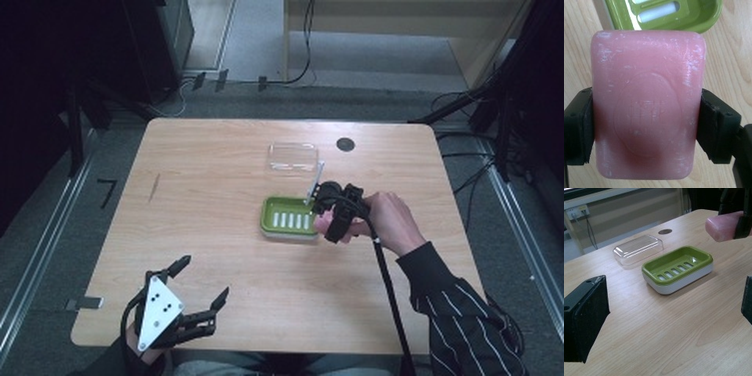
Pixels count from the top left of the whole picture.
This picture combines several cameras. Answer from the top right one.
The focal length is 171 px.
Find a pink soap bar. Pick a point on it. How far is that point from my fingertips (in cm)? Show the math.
Where the fingertips would meet: pixel (646, 103), depth ≈ 11.2 cm
Pink soap bar: pixel (645, 102), depth ≈ 6.8 cm
Ahead = object depth − fingertip depth = 6.8 − 11.2 = -4.4 cm
Right of the fingertips ≈ -0.4 cm
Down from the fingertips ≈ -0.3 cm
Distance = √(ahead² + right² + down²) = √((-4.4)² + (-0.4)² + (-0.3)²) = 4.4 cm
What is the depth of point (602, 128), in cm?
7.5
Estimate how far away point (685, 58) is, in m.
0.062
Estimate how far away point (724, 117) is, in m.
0.066
